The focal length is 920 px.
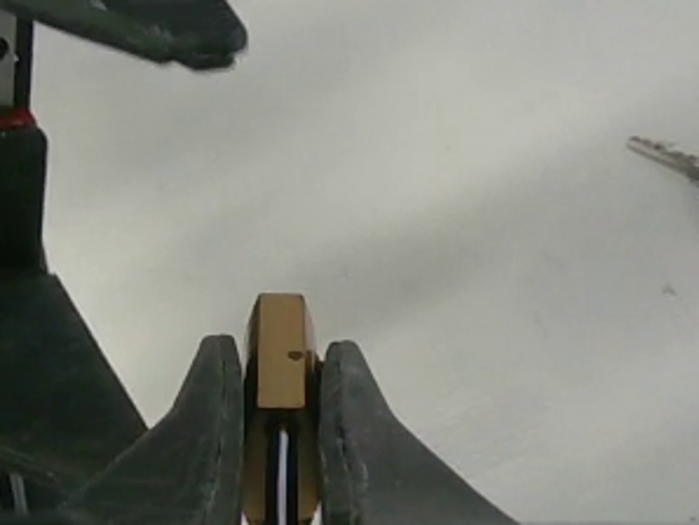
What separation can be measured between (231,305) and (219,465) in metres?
0.301

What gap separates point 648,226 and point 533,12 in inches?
4.64

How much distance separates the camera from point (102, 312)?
412mm

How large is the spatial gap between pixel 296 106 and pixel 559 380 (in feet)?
0.590

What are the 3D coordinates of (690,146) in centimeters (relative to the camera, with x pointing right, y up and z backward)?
(13.0, 4.4, -35.7)

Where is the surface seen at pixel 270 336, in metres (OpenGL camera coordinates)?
(-0.012, -0.011, -0.138)

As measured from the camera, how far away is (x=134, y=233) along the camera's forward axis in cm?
42.7

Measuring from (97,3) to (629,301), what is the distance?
260 mm

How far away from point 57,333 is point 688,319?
22.1 cm

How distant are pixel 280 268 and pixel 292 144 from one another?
2.47 inches

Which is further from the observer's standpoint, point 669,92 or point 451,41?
point 451,41

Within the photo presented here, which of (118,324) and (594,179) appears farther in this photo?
(118,324)

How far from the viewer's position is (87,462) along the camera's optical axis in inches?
7.09

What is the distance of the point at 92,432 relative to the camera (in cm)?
18.7

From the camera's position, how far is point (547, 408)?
330mm

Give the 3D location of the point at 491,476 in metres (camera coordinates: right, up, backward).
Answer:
(0.049, -0.075, -0.325)

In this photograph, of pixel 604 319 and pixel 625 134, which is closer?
pixel 604 319

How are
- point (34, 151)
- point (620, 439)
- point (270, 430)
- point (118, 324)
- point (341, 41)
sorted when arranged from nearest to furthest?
point (270, 430) → point (34, 151) → point (620, 439) → point (118, 324) → point (341, 41)

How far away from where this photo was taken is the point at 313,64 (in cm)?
43.7

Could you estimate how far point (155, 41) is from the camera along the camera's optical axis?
121 millimetres

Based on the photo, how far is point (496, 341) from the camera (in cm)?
34.7

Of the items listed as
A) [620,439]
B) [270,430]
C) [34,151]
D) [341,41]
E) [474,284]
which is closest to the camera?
[270,430]

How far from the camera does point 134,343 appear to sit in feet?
1.308
